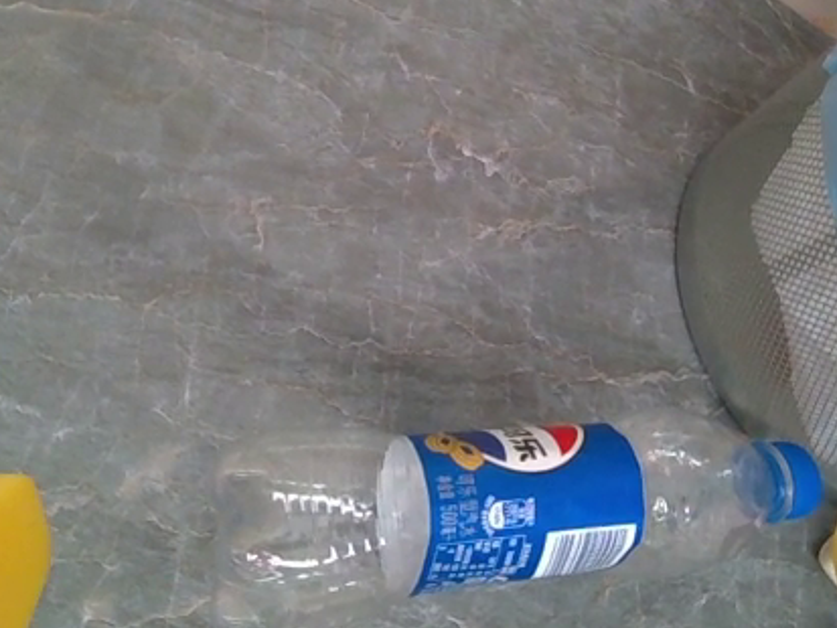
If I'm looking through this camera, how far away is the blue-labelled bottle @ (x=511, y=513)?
24.8cm
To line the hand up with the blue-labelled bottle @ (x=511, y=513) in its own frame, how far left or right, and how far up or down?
2.3cm to the right; 11.8cm down
